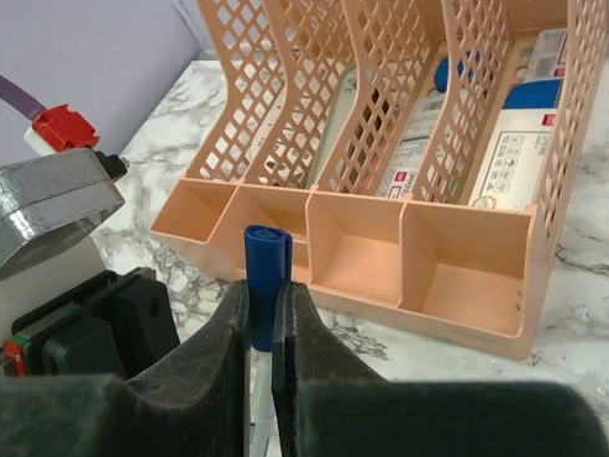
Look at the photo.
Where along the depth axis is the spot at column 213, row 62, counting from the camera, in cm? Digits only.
77.6
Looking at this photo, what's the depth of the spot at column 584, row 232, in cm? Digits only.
35.9
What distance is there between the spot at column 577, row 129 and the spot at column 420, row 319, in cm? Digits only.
19.7
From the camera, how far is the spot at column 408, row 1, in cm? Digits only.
47.0
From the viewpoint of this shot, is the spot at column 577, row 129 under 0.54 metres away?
Yes
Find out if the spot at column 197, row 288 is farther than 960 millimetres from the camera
No
